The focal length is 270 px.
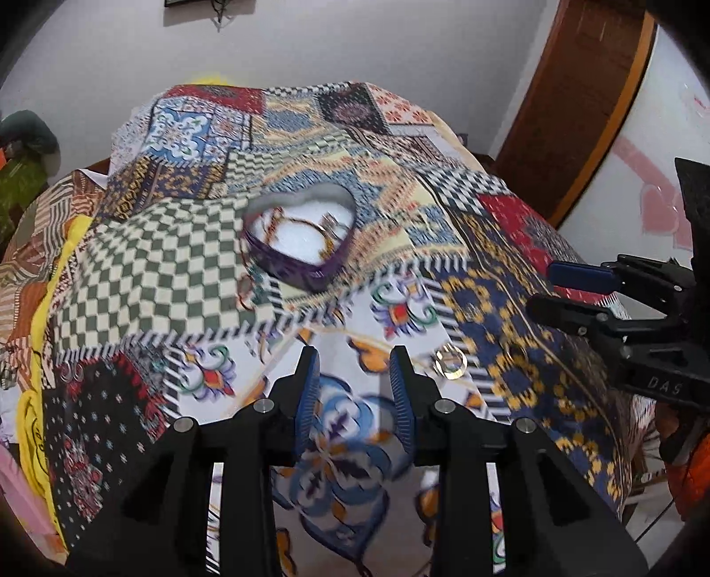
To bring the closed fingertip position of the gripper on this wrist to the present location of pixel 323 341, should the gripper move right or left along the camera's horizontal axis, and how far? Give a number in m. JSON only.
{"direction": "left", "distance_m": 0.021}

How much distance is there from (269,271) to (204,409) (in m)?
0.121

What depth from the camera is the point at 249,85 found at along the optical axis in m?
0.953

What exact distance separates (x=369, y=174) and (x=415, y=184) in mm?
63

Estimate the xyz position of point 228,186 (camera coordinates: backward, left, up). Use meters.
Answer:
(-0.319, 0.170, 0.134)

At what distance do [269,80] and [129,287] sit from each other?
50.38 inches

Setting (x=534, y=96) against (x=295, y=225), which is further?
(x=534, y=96)

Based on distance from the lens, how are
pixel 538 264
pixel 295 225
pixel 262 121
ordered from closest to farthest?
pixel 295 225 → pixel 538 264 → pixel 262 121

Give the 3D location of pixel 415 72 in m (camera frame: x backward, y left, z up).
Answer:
(-1.167, -0.337, 1.211)

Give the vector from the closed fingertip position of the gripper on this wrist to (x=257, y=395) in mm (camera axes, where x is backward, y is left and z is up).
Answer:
(-24, 62, -34)

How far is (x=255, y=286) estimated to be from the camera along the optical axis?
0.211m

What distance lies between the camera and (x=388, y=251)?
0.212 meters

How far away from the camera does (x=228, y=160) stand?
0.372 metres

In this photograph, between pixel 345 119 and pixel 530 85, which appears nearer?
pixel 345 119

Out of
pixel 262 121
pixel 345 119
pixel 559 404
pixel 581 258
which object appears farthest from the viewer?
pixel 345 119

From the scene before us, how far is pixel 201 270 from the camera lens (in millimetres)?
208

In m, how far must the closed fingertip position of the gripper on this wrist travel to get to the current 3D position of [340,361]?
0.028

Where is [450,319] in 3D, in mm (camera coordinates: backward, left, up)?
(-174, -63, -23)

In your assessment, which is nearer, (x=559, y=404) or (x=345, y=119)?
(x=559, y=404)

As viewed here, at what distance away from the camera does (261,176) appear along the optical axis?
1.087ft

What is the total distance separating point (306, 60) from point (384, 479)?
1460 mm

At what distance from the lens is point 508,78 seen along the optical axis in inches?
50.88

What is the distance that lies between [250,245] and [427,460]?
19.4 cm

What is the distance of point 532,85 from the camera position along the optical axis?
1.256m

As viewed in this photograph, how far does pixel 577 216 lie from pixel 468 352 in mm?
1244

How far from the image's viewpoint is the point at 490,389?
14.1 centimetres

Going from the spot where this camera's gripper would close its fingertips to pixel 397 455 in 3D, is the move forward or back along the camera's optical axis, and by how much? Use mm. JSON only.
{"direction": "back", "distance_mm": 18}
